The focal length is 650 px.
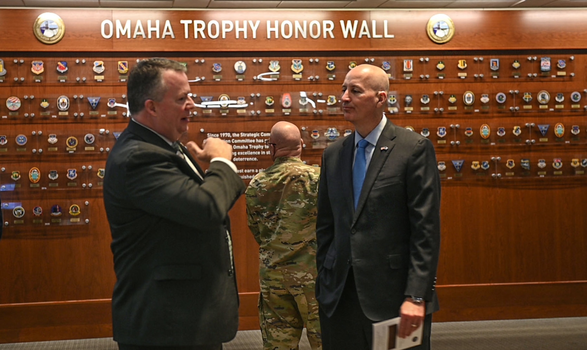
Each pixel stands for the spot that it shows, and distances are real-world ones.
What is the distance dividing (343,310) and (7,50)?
4573 mm

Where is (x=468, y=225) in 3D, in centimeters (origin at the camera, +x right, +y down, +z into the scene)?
(178, 51, 662)

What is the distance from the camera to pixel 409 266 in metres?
2.73

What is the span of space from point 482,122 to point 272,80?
2187 mm

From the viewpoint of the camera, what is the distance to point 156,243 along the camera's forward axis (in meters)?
2.19

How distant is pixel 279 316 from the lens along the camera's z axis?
4.15m

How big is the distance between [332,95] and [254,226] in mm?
2535

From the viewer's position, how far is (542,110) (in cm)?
673

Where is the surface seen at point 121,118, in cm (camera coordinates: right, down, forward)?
(-163, -53, 619)

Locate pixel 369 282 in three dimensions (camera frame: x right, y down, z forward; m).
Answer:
(0.32, 0.46, 2.78)

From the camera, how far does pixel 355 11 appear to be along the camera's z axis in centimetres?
648

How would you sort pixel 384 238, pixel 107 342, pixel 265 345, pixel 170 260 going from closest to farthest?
1. pixel 170 260
2. pixel 384 238
3. pixel 265 345
4. pixel 107 342

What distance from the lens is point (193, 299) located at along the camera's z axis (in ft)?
7.23

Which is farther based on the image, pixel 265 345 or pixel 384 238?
pixel 265 345

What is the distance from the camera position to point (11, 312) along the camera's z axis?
19.7 ft

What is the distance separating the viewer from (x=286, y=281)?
13.2ft

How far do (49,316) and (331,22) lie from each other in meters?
3.88

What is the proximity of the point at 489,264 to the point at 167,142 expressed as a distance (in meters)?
5.06

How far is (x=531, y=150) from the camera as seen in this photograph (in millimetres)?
6711

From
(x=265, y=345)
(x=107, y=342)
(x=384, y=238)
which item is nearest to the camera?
(x=384, y=238)

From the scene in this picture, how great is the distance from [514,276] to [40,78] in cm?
503

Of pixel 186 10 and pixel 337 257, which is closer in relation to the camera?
pixel 337 257
